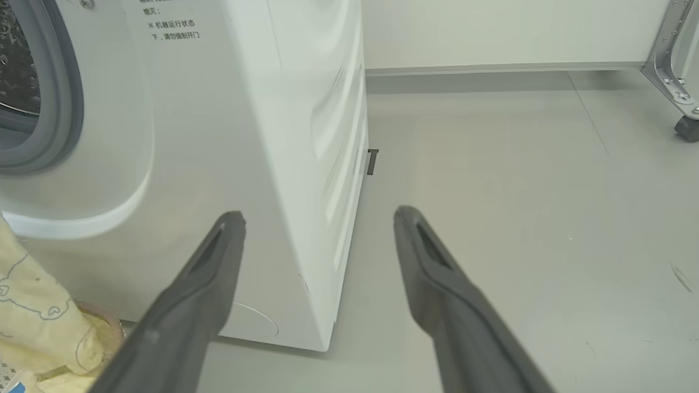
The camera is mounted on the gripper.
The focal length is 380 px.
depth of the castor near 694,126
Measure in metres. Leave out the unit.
0.693
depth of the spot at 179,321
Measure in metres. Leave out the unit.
0.070
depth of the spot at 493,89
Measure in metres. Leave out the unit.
0.872
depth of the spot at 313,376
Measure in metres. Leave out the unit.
0.482
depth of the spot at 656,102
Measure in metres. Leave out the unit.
0.800
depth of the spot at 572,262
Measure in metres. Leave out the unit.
0.573
